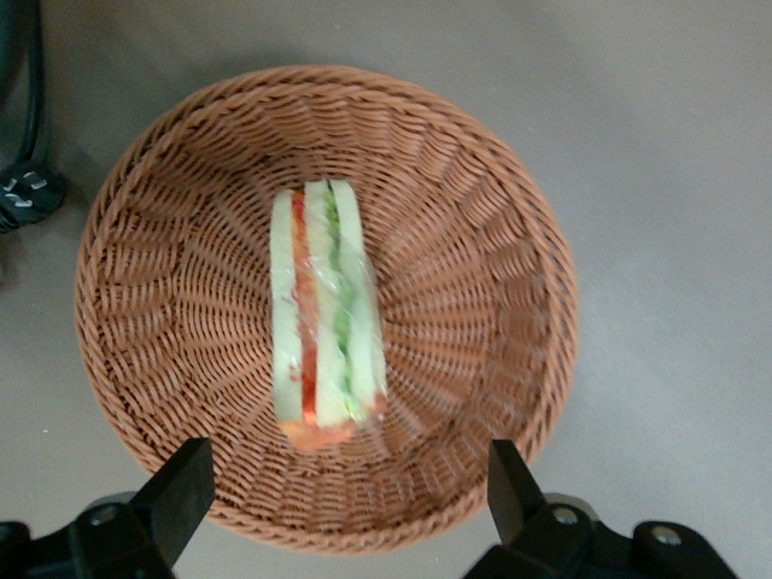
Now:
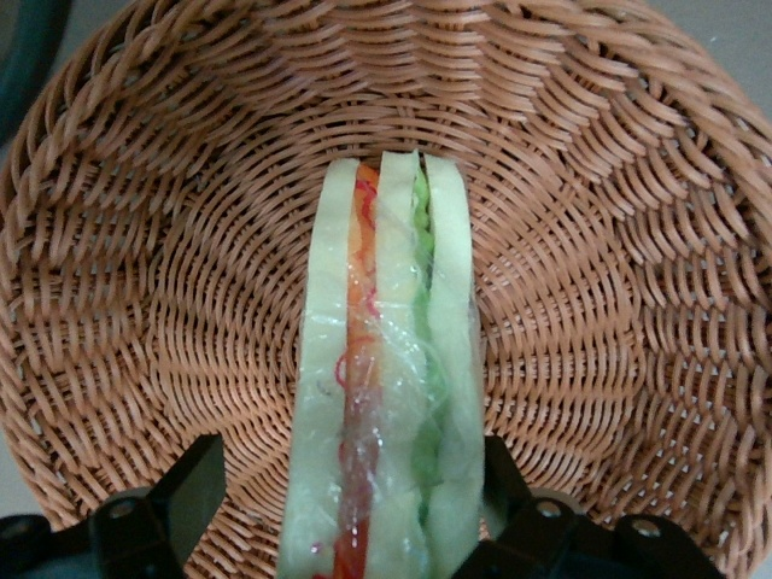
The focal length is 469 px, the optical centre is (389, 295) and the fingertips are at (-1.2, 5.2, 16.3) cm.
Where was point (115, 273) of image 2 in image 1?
[152, 283]
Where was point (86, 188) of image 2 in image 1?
[133, 230]
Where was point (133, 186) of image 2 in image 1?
[159, 225]
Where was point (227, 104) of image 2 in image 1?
[211, 168]
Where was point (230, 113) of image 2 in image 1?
[214, 174]
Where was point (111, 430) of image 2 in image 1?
[160, 389]
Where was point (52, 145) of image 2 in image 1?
[115, 205]
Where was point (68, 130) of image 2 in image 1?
[124, 196]
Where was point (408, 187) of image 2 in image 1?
[322, 199]
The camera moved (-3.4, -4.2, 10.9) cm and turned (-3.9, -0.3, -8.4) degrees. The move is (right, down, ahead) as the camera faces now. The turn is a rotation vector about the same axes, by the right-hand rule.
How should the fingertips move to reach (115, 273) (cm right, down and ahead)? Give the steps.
Same point in image 1: (152, 283)
Lens distortion: small
Corrected for the turn = (152, 283) rotated by (3.9, 0.3, 8.4) degrees = (160, 217)
Shift in y = 217 - 273 = -56 px
Pixels from centre = 217 - 295 = -78 px
Depth = (focal length × move down - pixels from centre × move ahead) / shift = (469 × (-4.2) - (-78) × 10.9) / (-56) = (-1969.8 - (-850.2)) / (-56) = -1119.6 / (-56) = 20.0 cm
Right of the camera = (x - centre x) × depth / focal length = (115 - 389) × 20.0 / 469 = -11.7 cm
Down from the camera = (y - centre y) × depth / focal length = (273 - 295) × 20.0 / 469 = -0.9 cm
From the fingertips = (right, down, depth) - fingertips = (-11.7, -0.9, 20.0) - (-1.2, 5.2, 16.3) = (-10.5, -6.1, 3.7) cm
Would the fingertips close on that exact spot? no
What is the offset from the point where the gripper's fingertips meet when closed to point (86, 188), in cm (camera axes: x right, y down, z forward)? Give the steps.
Same point in image 1: (133, 230)
Lens distortion: small
Corrected for the turn = (133, 230) rotated by (3.9, 0.3, 8.4) degrees = (147, 160)
Shift in x = 147 - 86 = 61 px
Pixels from centre = 147 - 389 = -242 px
Depth = (focal length × move right - pixels from centre × move ahead) / shift = (469 × (-3.4) - (-242) × 10.9) / 61 = (-1594.6 - (-2637.8)) / 61 = 1043.2 / 61 = 17.1 cm
Right of the camera = (x - centre x) × depth / focal length = (86 - 389) × 17.1 / 469 = -11.0 cm
Down from the camera = (y - centre y) × depth / focal length = (188 - 295) × 17.1 / 469 = -3.9 cm
From the fingertips = (right, down, depth) - fingertips = (-11.0, -3.9, 17.1) - (-1.2, 5.2, 16.3) = (-9.8, -9.1, 0.8) cm
Would the fingertips close on that exact spot? no
